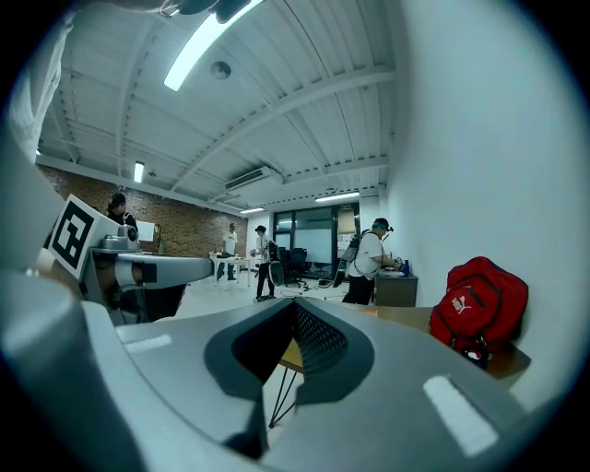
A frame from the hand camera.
- Can you see whether point (251, 143) or point (267, 184) is farther from the camera?
- Point (267, 184)
- Can you see whether point (396, 186) or point (300, 240) is farther from the camera?
- Point (300, 240)
- Can you see whether point (193, 216) or point (258, 148) is farther from the camera?
- Point (193, 216)
- What's the camera's distance to point (371, 149) in feet?
- About 7.3 ft
- I'd like to know the distance between point (300, 240) and point (396, 186). Answer in feet.
- About 11.8 ft
- how far between point (267, 184) and point (193, 216)
Answer in feet.
- About 10.5 ft
